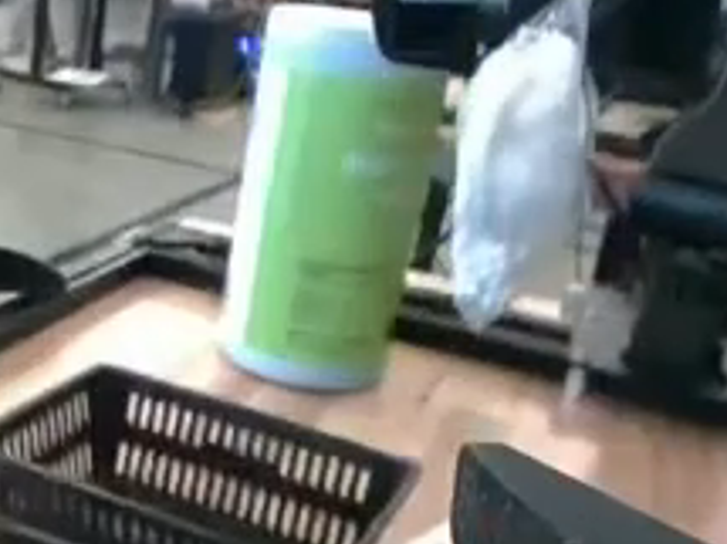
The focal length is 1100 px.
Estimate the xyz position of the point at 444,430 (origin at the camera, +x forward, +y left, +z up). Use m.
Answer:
(0.653, -0.044, -0.092)

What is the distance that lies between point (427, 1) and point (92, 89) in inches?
198.68

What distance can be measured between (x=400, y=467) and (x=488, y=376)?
0.29 m

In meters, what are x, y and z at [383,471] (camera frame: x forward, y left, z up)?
(0.469, -0.007, -0.084)

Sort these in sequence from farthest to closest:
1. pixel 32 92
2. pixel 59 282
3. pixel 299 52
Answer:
pixel 32 92
pixel 59 282
pixel 299 52

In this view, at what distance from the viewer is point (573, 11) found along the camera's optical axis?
39.9 cm

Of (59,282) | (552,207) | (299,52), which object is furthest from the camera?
(59,282)

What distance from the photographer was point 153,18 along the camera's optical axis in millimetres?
5126

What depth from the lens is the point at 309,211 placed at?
2.096 feet

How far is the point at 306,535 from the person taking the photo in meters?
0.48

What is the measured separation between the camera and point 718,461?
68.6 cm

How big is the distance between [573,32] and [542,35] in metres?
0.01

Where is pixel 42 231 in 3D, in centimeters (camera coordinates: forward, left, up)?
(381.5, 115.1, 14.9)

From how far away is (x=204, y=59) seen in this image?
530.1 centimetres

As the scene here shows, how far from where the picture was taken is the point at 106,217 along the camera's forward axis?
13.353 ft

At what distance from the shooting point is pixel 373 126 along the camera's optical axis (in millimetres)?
627

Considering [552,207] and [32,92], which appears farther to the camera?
[32,92]

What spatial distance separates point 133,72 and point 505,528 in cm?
548.7

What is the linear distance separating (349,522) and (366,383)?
21.7cm

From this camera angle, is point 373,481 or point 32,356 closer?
point 373,481

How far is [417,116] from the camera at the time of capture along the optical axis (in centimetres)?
63.8

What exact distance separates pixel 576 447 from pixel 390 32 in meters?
0.29

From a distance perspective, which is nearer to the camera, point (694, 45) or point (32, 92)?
point (694, 45)
